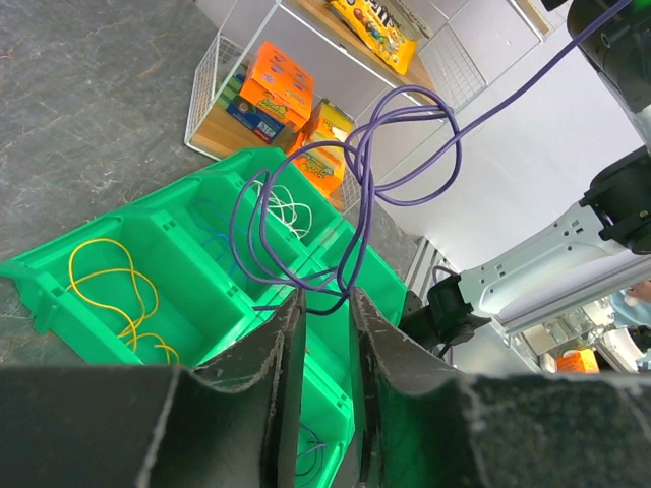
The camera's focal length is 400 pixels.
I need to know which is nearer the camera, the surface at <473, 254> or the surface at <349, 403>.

surface at <349, 403>

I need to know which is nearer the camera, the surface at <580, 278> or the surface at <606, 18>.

surface at <606, 18>

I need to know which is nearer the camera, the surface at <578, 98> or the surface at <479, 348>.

surface at <578, 98>

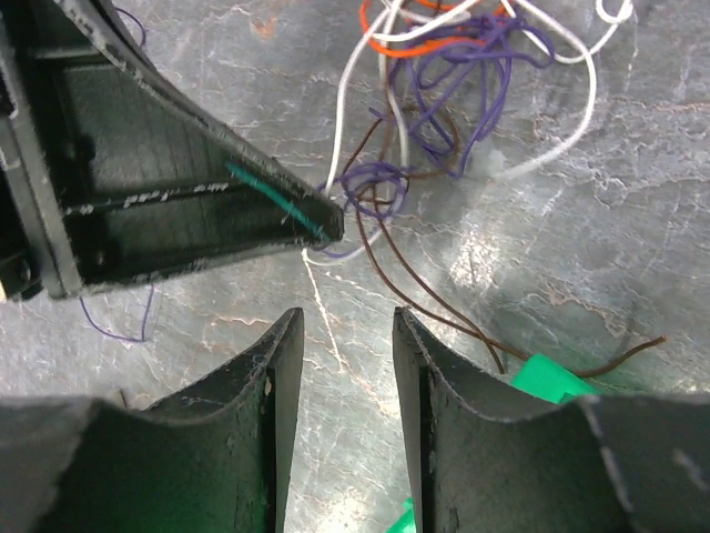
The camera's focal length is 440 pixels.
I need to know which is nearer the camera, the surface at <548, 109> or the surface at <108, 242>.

surface at <108, 242>

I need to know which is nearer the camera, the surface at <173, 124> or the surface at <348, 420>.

surface at <173, 124>

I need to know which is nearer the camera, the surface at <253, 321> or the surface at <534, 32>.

surface at <534, 32>

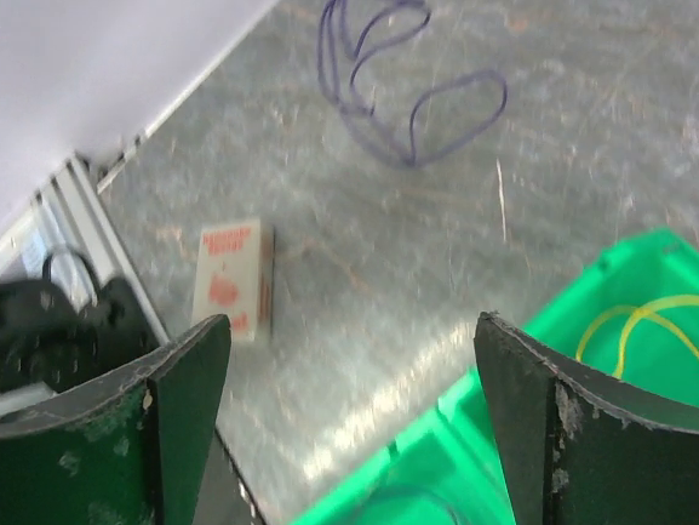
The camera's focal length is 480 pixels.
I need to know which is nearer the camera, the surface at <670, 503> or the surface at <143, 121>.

surface at <670, 503>

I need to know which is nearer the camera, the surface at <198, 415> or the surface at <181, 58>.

surface at <198, 415>

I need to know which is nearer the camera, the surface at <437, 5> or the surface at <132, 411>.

surface at <132, 411>

